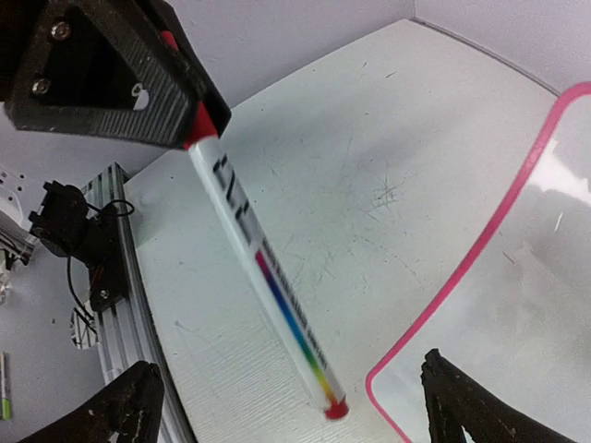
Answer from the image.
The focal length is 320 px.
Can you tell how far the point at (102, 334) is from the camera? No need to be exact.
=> About 15 inches
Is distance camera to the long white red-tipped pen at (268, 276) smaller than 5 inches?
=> Yes
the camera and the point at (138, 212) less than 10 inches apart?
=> No
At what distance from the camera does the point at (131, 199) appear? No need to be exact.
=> About 21 inches
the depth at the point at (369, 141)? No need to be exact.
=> About 17 inches
